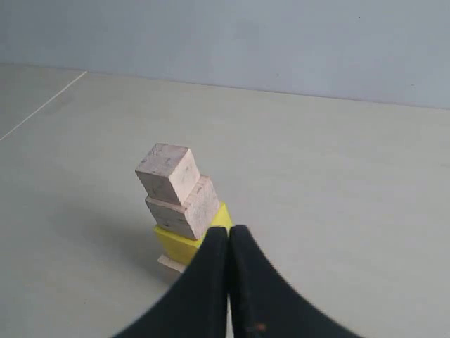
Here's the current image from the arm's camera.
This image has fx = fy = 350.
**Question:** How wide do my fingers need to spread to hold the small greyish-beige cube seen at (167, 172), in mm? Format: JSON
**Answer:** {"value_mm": 55}

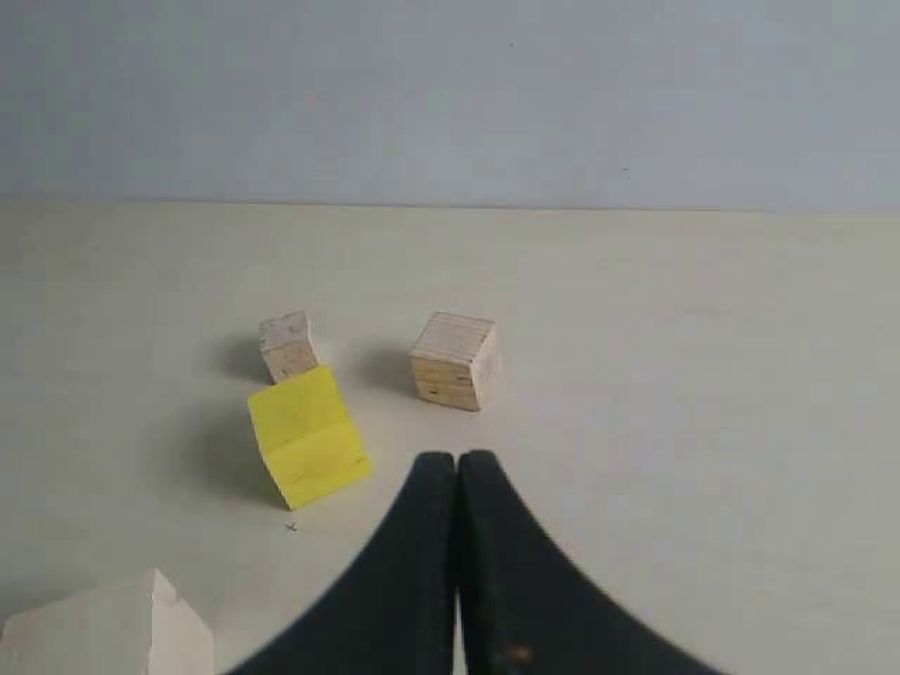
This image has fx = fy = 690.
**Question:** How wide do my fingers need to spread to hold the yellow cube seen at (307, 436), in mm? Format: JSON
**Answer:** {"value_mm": 59}

